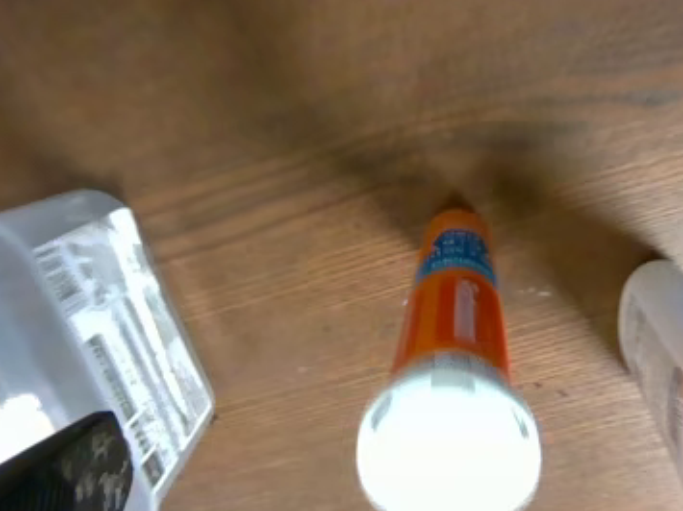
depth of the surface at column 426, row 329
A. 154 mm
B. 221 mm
A
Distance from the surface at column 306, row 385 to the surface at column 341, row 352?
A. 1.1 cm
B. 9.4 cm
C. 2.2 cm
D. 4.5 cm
C
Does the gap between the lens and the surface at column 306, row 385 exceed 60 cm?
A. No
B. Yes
A
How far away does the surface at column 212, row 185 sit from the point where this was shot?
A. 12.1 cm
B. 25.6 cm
B
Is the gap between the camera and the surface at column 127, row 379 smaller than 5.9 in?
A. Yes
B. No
B
